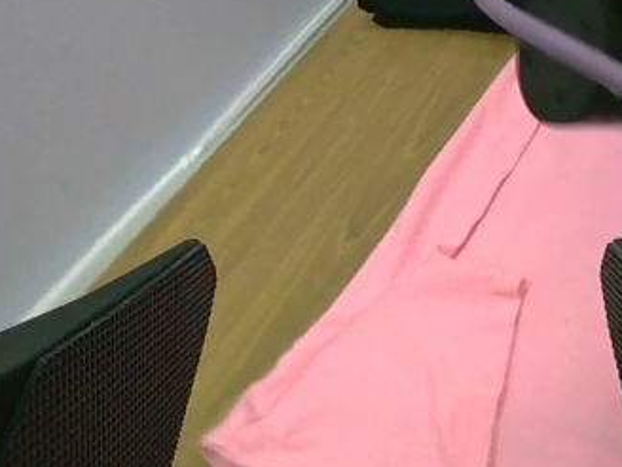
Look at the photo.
The scene depth at the spot at pixel <97, 84> is 76.7 cm.
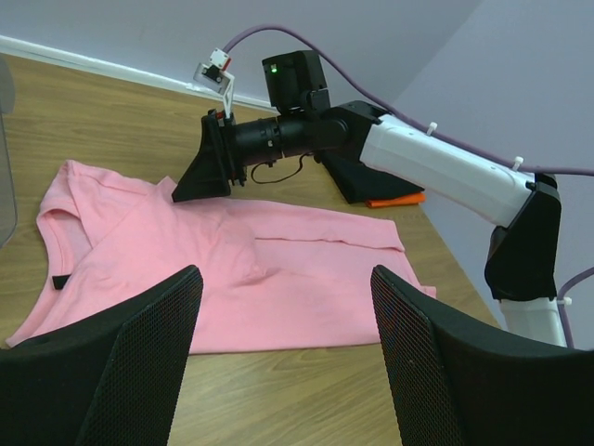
The scene depth at the spot at pixel <472, 108> is 84.7 cm.
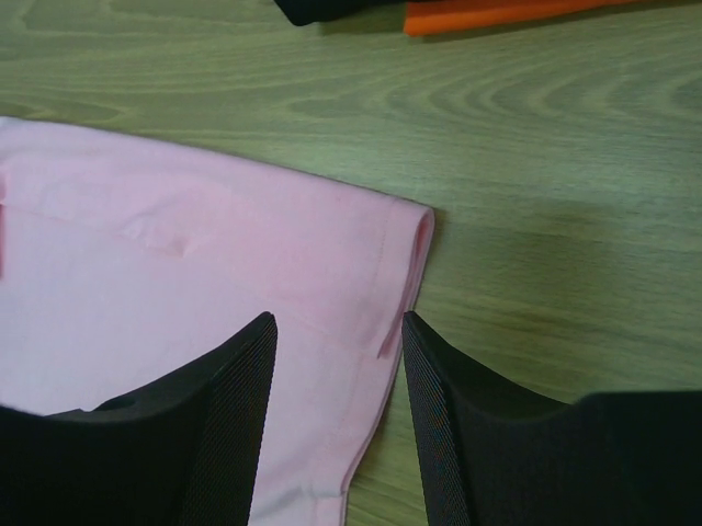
The scene depth at the spot at pixel <60, 50> is 32.7 cm.
